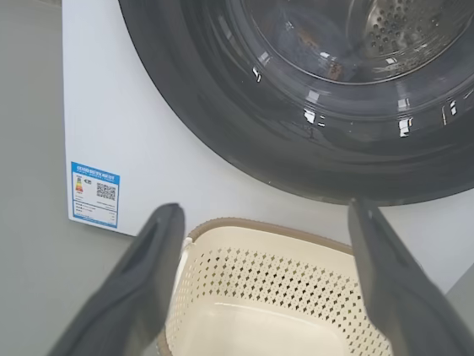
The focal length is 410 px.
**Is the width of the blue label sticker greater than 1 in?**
yep

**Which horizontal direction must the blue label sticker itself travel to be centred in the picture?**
right

